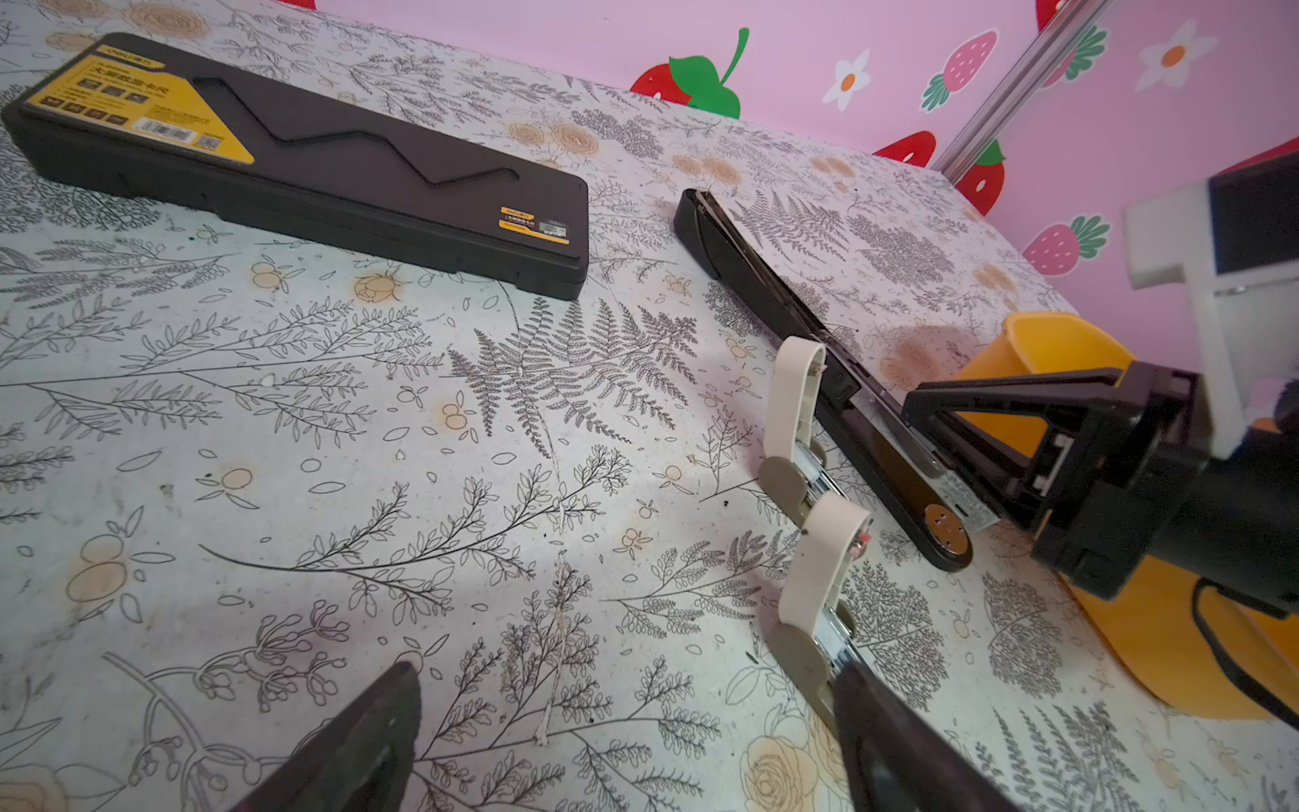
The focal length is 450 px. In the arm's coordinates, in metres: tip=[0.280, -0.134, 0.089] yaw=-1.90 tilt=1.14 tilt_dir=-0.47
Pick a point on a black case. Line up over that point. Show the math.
Black case: at (354, 178)
Where the gripper would land: (557, 732)
Gap right in the picture ~ -0.129 m
Gap up in the picture ~ 0.217 m
Picture right, in the arm's axes = (cos(yaw), sin(yaw)) = (cos(-1.90), sin(-1.90)) = (-0.323, -0.946)
Picture up, in the arm's axes = (-sin(yaw), cos(yaw)) = (0.946, -0.323)
Move = gap right * picture right + gap up * picture up = -0.129 * (-0.323, -0.946) + 0.217 * (0.946, -0.323) = (0.247, 0.052) m
Target = tip + move = (0.280, -0.134) + (0.247, 0.052) = (0.527, -0.082) m
Length of the move = sqrt(0.247**2 + 0.052**2) = 0.252 m
Lined up to begin with (within 0.02 m)? 0.252 >= 0.02, so no
